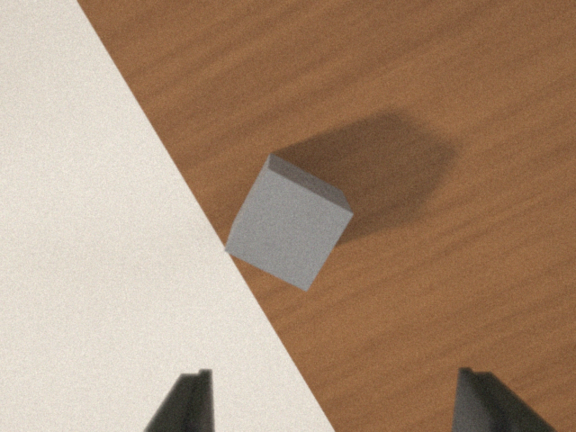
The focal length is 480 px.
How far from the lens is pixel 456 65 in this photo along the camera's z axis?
7.77 inches

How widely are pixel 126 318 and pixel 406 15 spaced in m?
0.182

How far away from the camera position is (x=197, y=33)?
19.3 cm

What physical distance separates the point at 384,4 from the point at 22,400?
0.820 ft

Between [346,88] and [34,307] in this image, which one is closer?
[346,88]

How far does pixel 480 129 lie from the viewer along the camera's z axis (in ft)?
0.672

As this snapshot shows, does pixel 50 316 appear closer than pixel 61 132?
No

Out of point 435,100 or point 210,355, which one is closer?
point 435,100

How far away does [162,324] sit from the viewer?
0.230 meters

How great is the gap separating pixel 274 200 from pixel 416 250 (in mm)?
80

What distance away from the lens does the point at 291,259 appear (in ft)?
0.599

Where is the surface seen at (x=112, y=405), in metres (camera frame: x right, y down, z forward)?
(-0.088, 0.095, 0.243)

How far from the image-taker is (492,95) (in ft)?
0.659

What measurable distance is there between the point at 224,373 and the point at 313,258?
9.2cm

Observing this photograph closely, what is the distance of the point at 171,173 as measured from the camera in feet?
0.686

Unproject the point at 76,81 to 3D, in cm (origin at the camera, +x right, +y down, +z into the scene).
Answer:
(-8.6, -5.5, 19.8)

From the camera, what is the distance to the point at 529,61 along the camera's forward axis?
19.7cm
